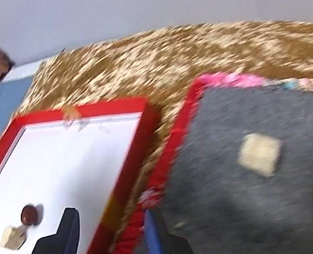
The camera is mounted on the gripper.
* **farther object (the spot at pixel x=28, y=143 | the grey mat at x=304, y=253):** The spot at pixel x=28, y=143
* **3D distance between the grey mat at x=304, y=253 and the spot at pixel x=29, y=49:** 702 millimeters
* **lens-to-spot at pixel x=61, y=101 distance:** 407 millimeters
* **estimated depth of the spot at pixel x=199, y=116:** 253 millimeters
